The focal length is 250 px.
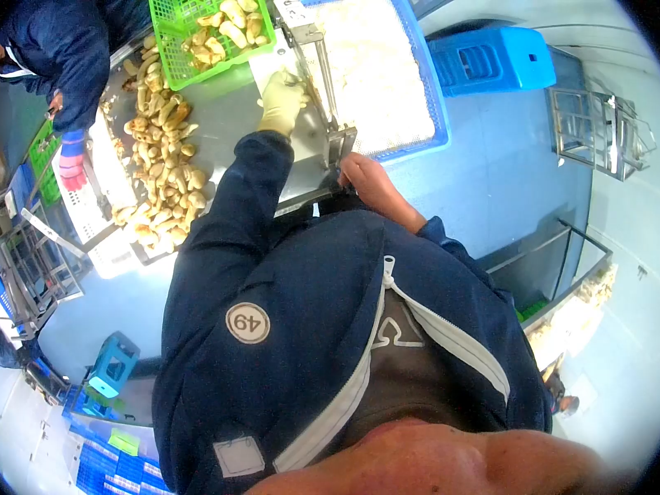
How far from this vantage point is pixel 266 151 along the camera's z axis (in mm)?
342

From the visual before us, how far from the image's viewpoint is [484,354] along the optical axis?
0.129 metres

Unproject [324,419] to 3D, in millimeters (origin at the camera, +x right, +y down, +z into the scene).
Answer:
(-2, 94, 116)

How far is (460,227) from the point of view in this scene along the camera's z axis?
1.475 meters

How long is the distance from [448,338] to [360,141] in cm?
69.1

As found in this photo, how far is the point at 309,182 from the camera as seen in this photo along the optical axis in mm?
556

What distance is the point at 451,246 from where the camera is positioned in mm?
363

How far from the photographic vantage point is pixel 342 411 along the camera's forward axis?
0.120 m

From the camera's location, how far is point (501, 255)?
63.72 inches

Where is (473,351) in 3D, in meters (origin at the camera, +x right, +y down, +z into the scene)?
(0.090, 0.064, 0.129)

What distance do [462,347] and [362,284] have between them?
93mm

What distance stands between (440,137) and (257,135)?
644 mm

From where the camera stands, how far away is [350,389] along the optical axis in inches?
4.95

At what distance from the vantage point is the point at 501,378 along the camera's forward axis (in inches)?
4.97

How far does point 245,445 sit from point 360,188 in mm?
368

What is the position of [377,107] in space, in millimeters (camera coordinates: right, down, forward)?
(149, -428, 685)
